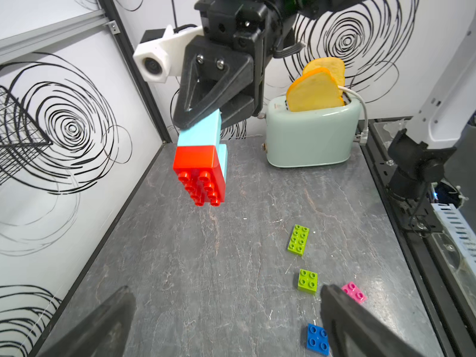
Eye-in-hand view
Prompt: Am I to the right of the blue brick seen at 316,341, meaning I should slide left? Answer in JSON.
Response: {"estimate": false}

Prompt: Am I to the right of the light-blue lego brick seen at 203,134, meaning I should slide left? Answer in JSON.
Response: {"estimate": true}

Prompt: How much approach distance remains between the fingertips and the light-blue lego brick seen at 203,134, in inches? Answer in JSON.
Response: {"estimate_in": 3.8}

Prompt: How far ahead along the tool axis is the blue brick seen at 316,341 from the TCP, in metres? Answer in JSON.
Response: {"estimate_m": 0.110}

